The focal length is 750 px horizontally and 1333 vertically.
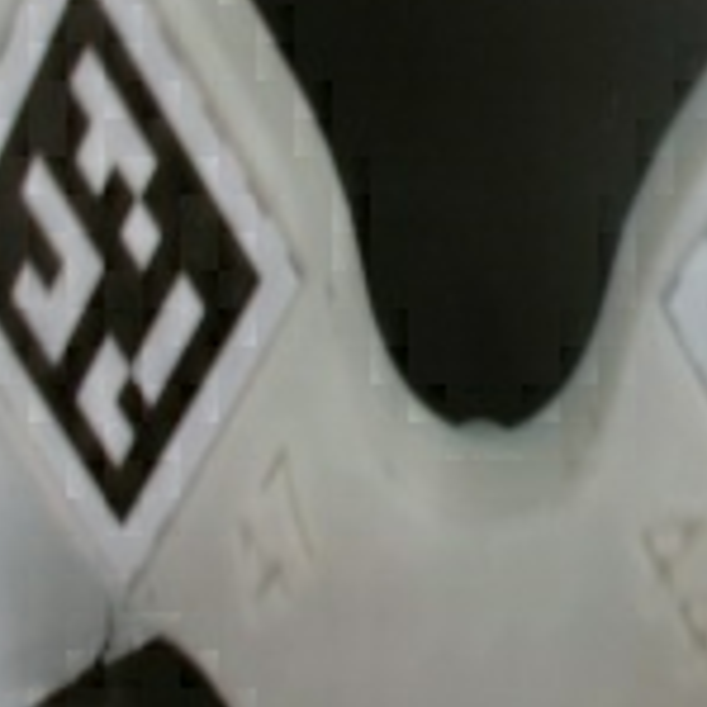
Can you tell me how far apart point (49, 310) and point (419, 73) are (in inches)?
2.54

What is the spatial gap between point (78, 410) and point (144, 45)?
0.78 inches

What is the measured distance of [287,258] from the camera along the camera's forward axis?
0.064 m

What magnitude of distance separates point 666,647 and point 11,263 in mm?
60

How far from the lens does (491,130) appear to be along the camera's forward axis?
4.51 inches

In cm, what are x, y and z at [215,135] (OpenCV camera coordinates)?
(-1.1, -1.0, 6.3)

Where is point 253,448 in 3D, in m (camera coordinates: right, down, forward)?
(-0.009, 0.005, 0.067)

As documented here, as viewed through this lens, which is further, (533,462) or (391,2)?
(391,2)

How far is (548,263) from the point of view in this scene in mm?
113

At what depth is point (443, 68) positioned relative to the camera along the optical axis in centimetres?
11.6

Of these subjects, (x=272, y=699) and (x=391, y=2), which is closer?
(x=272, y=699)

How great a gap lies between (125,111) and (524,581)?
40 mm

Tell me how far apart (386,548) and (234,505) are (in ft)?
0.046

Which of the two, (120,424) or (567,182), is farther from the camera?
(567,182)

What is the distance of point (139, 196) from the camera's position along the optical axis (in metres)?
0.066

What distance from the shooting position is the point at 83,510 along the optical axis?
0.071m

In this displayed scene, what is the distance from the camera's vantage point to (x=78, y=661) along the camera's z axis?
0.119 meters

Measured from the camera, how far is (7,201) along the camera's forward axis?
0.068 meters

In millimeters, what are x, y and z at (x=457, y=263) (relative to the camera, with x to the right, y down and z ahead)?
(16, -8, 116)

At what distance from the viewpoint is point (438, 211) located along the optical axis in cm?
11.7
